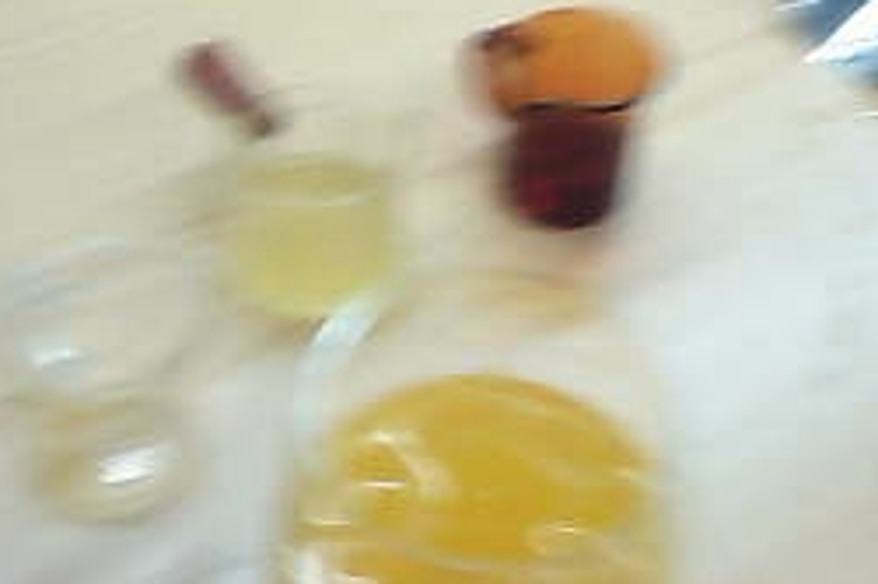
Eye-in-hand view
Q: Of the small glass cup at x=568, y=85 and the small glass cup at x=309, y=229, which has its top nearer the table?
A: small glass cup at x=309, y=229
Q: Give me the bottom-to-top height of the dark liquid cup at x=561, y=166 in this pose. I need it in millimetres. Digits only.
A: 54
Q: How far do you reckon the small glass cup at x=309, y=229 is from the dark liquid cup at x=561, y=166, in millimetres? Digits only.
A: 93
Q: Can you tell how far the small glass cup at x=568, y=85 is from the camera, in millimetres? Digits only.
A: 559
